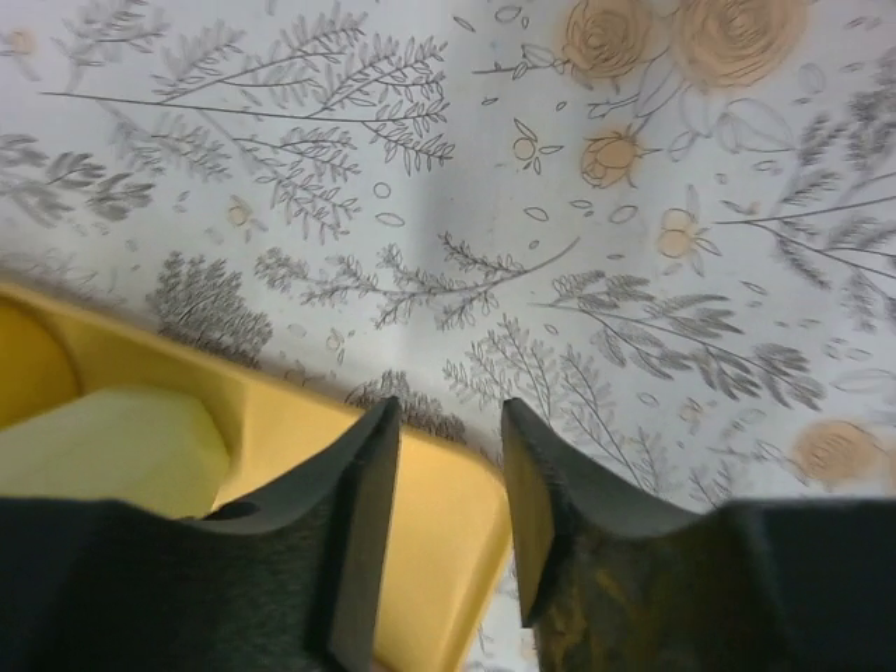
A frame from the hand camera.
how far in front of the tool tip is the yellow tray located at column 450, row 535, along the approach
1.1 centimeters

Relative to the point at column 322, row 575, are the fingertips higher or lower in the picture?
higher

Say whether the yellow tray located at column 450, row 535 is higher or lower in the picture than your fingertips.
lower

